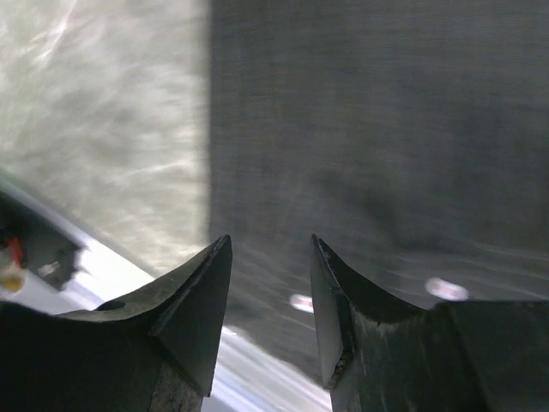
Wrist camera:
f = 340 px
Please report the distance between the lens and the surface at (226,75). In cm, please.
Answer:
20.5 cm
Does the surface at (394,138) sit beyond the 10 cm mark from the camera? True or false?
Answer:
true
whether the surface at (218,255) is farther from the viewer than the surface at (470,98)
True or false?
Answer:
false
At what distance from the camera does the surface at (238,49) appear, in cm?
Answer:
19.4 cm
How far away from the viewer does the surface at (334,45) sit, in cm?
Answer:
17.0 cm
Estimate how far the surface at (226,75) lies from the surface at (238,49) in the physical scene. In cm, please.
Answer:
1.7 cm
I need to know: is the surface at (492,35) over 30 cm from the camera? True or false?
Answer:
false
